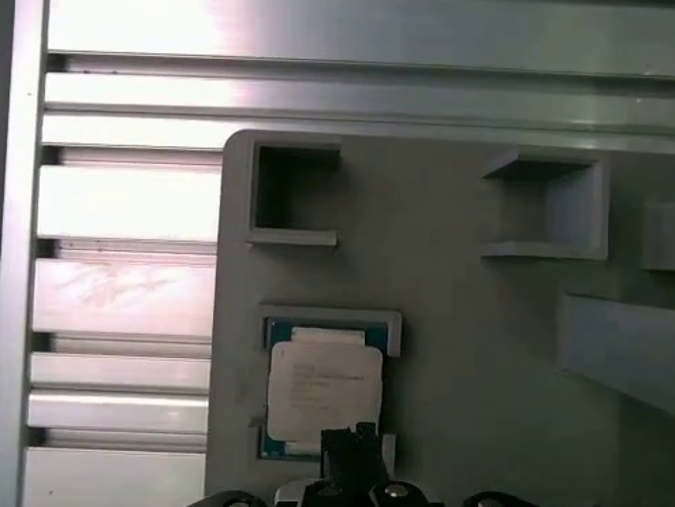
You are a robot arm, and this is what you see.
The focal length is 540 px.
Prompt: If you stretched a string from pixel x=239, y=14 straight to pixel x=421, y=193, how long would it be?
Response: 11.0 cm

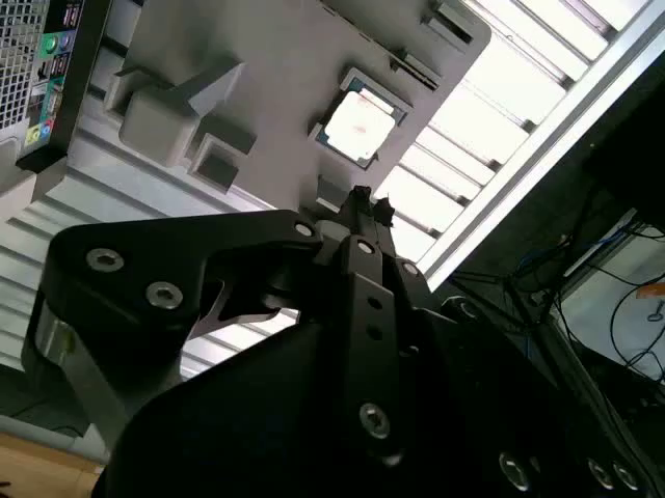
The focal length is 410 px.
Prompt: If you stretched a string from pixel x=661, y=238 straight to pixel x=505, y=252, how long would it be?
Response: 42.3 cm

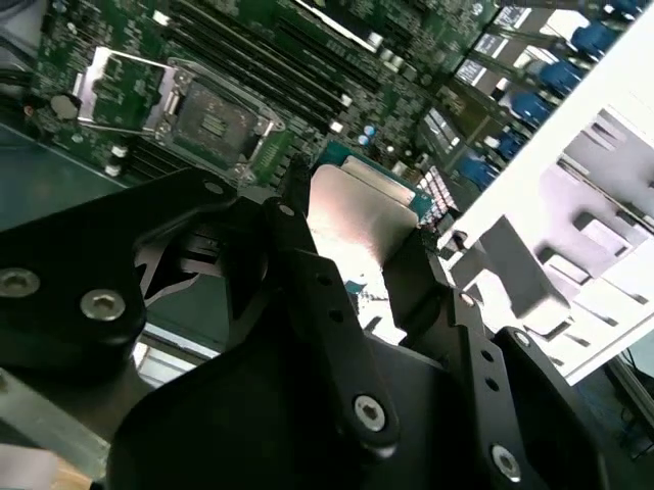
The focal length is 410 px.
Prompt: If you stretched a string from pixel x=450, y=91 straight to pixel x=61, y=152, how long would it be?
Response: 32.8 cm

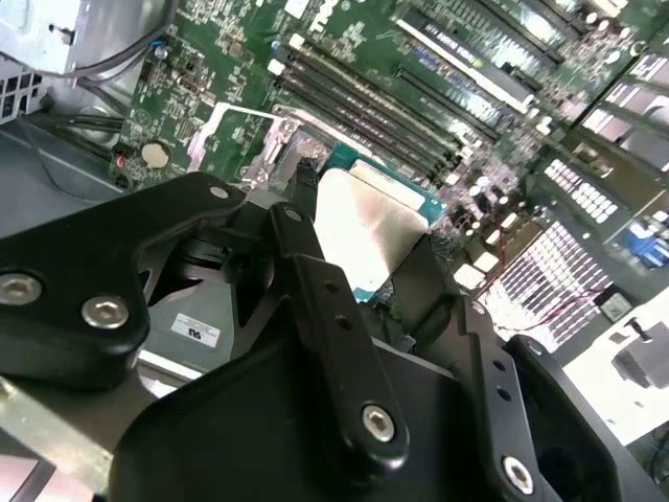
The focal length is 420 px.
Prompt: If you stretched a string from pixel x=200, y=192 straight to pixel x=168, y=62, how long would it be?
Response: 23.4 cm

